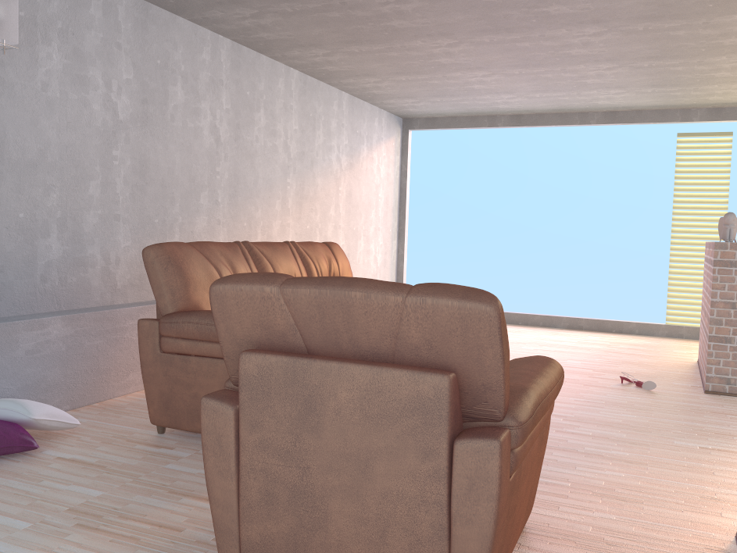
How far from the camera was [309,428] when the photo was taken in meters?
1.87

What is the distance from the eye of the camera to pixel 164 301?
3.34m

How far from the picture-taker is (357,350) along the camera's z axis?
1.86 metres

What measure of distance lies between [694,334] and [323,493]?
21.8ft

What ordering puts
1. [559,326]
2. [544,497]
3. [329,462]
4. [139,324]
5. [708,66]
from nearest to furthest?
[329,462], [544,497], [139,324], [708,66], [559,326]

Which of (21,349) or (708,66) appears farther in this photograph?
(708,66)

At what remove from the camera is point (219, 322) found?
2.01m

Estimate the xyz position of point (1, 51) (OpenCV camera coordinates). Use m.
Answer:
(-1.86, -1.14, 3.54)

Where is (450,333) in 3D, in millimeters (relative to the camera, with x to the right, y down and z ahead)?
(204, 141, 1723)

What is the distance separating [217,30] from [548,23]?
2347 mm

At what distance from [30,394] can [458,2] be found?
10.9ft

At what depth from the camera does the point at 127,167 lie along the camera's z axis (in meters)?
4.39

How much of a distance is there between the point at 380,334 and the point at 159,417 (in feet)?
6.57

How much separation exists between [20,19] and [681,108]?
6.41 m

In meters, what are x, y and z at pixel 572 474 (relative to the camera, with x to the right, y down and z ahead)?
(0.91, 0.88, 3.07)

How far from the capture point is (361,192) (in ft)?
25.1

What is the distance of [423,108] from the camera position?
794cm

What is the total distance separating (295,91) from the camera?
6234 millimetres

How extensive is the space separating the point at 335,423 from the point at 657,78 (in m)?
5.40

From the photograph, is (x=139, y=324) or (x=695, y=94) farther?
(x=695, y=94)

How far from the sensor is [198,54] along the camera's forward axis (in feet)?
16.3

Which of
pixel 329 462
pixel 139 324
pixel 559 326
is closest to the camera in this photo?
pixel 329 462

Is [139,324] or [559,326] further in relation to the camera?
[559,326]
